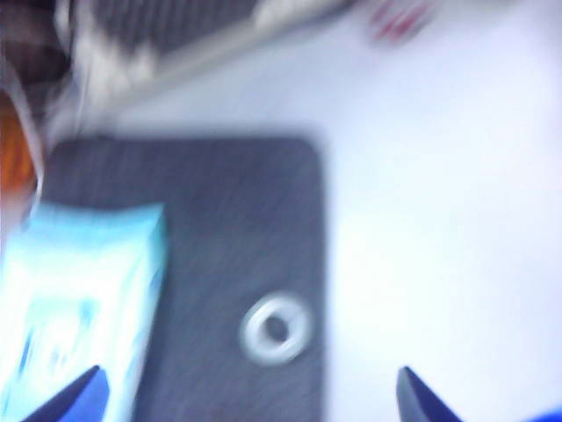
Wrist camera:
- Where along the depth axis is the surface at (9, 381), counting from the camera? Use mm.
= 265
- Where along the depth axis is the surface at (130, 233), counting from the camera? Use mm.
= 305
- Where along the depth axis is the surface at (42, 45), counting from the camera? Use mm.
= 403
